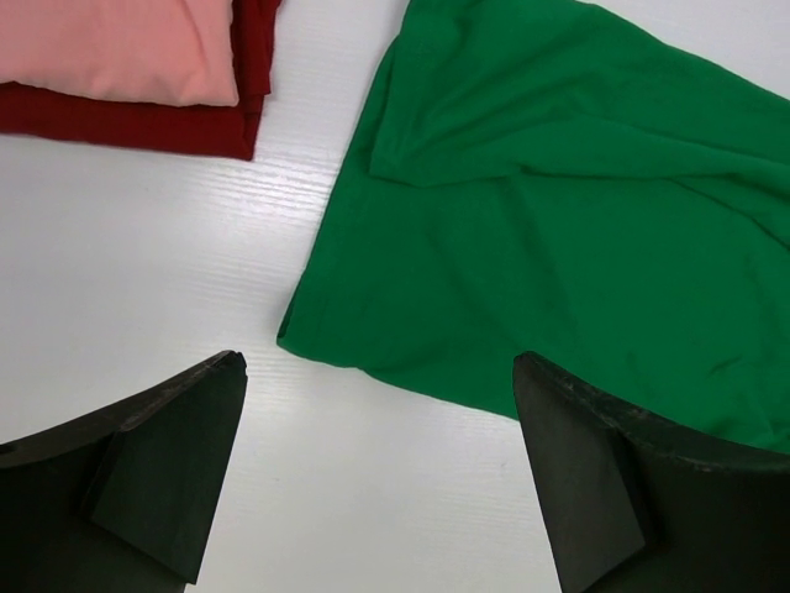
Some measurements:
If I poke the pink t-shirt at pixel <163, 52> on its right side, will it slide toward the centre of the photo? no
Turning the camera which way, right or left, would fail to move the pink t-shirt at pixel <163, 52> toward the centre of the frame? right
